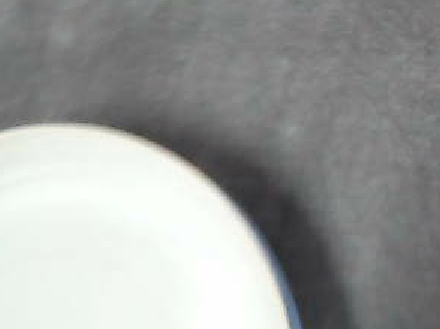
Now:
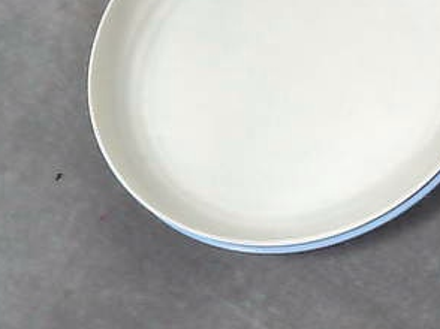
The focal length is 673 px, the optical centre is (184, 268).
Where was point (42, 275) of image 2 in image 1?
out of view
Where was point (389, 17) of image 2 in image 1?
[154, 277]
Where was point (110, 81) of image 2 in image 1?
out of view
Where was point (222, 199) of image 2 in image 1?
out of view
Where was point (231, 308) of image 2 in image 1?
out of view
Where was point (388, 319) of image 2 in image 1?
out of view
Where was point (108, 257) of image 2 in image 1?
out of view
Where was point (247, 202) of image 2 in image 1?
out of view
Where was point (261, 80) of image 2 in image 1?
out of view
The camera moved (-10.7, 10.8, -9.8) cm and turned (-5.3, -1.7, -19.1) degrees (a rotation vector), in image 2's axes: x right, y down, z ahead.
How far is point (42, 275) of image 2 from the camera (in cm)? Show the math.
In image 1: out of view, so can't triangulate
Depth ≈ 38.6 cm
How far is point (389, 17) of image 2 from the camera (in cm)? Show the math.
In image 1: (154, 277)
Lens distortion: small
Corrected for the turn = (154, 277) rotated by (5.3, 1.7, 19.1) degrees = (183, 209)
Disparity in x = 183 - 389 = -206 px
Pixels from centre = 183 - 184 = -1 px
Depth = (focal length * move right - pixels from centre * move ahead) / disparity = (673 * (-10.7) - (-1) * (-9.8)) / (-206) = (-7201.1 - 9.8) / (-206) = -7210.9 / (-206) = 35.0 cm
